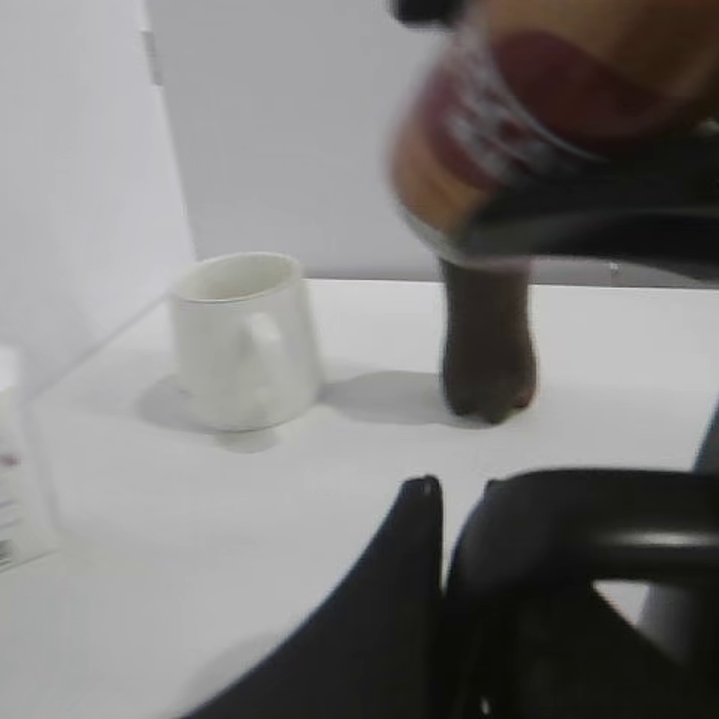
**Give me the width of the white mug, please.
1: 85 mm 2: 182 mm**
1: 85 mm

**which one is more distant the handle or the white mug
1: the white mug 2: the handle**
1: the white mug

